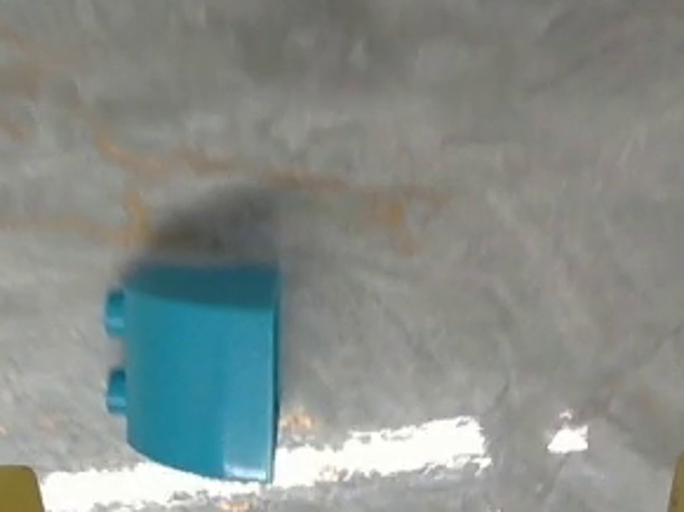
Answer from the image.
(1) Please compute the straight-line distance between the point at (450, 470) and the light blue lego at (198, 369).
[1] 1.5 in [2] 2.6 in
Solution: 2
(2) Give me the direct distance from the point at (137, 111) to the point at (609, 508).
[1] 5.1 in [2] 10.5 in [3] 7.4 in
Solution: 1
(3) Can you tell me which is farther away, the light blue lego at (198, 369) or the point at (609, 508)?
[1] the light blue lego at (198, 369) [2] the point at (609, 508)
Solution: 2
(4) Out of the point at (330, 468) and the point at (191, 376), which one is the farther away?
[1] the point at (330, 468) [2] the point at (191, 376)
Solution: 1
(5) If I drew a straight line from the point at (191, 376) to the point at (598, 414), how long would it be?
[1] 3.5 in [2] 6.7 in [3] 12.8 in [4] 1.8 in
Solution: 1
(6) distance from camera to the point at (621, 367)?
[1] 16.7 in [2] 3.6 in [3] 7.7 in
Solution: 3
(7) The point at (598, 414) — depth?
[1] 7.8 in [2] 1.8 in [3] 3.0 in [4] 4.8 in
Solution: 1
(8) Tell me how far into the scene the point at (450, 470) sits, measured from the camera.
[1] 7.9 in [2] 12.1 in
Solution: 1
